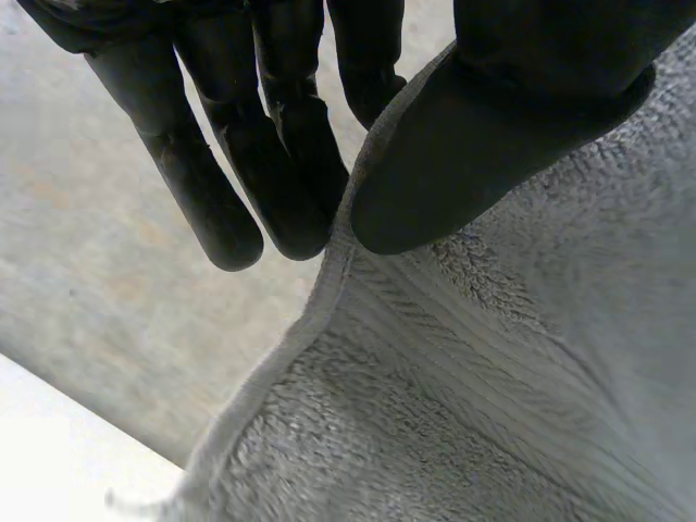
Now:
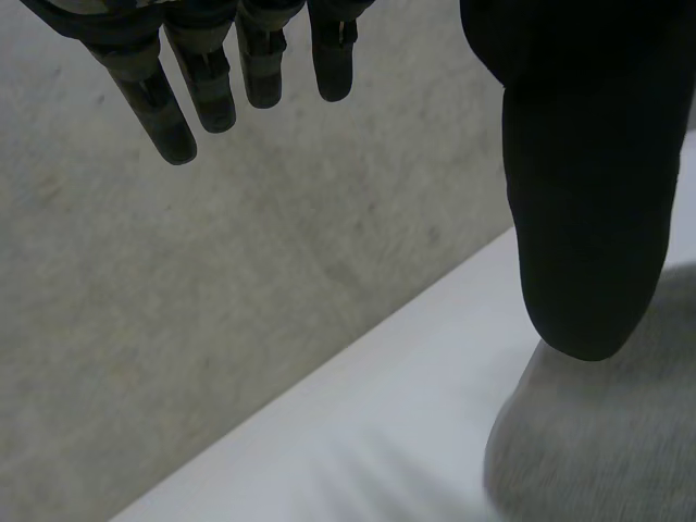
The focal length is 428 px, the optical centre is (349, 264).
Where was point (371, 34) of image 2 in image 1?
out of view
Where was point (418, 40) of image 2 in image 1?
out of view
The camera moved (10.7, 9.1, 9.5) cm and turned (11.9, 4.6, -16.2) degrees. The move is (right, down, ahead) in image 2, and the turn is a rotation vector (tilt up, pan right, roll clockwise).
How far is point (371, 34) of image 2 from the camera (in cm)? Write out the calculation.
Same point in image 1: out of view, so can't triangulate
Depth ≈ 72.3 cm
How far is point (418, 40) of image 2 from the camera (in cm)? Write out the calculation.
Same point in image 1: out of view, so can't triangulate
Depth ≈ 75.3 cm
